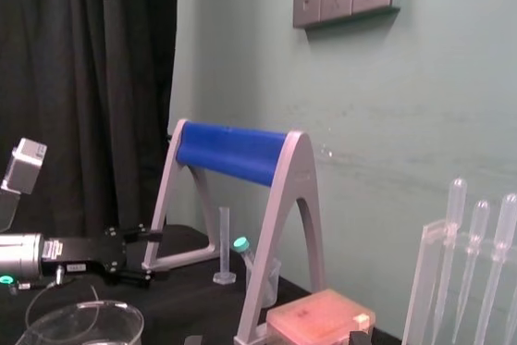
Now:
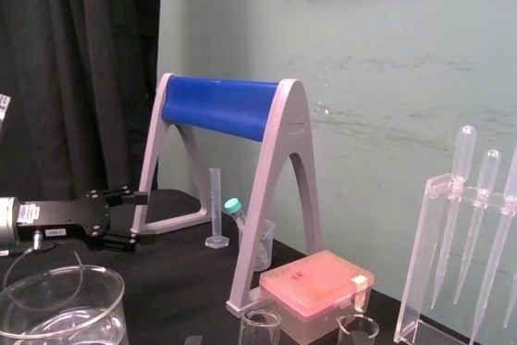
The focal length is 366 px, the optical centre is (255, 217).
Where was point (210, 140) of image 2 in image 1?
[218, 177]
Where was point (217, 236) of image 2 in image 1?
[225, 272]
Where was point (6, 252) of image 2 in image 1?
[28, 285]
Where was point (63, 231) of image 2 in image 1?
[83, 267]
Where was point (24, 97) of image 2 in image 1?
[44, 135]
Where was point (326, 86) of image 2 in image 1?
[330, 131]
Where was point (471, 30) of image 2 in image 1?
[463, 86]
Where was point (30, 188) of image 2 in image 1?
[44, 220]
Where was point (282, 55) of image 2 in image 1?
[288, 101]
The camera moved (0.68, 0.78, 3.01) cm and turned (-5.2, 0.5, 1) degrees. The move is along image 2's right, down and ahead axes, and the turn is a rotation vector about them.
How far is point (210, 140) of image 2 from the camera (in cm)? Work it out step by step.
Match in image 1: (218, 177)
Lens distortion: small
With the camera's turn undone = (218, 177) rotated by (5.2, -0.5, -1) degrees = (213, 144)
Disparity in y = 144 - 140 = 4 px, too small to triangulate
Estimated depth ~ 124.4 cm
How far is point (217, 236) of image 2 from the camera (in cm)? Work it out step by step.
Match in image 1: (225, 272)
Lens distortion: small
With the camera's turn undone = (225, 272) rotated by (5.2, -0.5, -1) degrees = (223, 239)
Disparity in x = 223 - 217 = 6 px, too small to triangulate
Estimated depth ~ 63.1 cm
